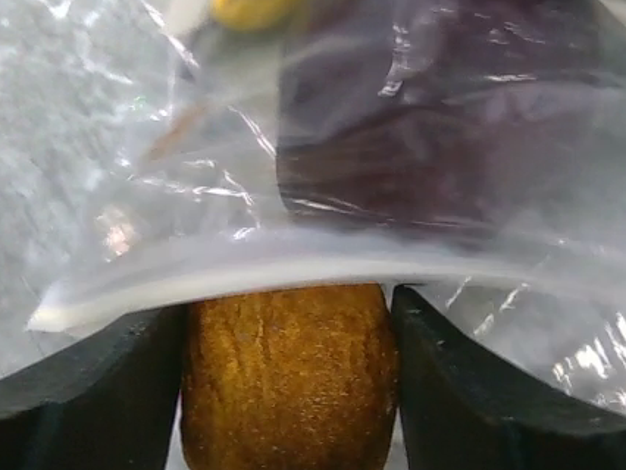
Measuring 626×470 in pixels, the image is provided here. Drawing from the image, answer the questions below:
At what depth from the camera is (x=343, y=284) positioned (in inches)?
5.05

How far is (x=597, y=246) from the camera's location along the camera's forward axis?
0.17 m

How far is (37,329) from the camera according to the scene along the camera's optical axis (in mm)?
173

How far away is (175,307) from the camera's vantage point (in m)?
0.13

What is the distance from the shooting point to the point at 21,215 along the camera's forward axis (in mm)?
183

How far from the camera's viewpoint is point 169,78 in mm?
191

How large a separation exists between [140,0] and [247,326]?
0.13 metres

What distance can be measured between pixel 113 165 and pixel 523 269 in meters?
0.13

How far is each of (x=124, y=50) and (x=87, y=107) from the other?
23 mm

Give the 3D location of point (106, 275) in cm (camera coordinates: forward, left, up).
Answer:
(17.2, 6.2, -1.2)

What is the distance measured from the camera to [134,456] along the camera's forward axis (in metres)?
0.10

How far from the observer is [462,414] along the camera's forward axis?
8.1 centimetres

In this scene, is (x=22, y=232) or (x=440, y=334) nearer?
(x=440, y=334)

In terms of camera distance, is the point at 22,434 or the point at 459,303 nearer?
the point at 22,434

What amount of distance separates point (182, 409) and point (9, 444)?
68mm

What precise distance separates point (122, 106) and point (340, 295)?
10.8 cm

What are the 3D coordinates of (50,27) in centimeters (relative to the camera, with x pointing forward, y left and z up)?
(19.8, 9.1, 7.2)

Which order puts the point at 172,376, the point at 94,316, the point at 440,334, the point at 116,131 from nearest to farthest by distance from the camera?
the point at 440,334 → the point at 172,376 → the point at 94,316 → the point at 116,131

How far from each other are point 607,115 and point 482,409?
134mm

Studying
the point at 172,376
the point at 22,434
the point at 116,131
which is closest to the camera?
the point at 22,434

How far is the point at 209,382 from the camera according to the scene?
121 mm

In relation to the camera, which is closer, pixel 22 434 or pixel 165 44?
pixel 22 434

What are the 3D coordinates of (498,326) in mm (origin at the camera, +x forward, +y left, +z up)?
(166, -53, -26)
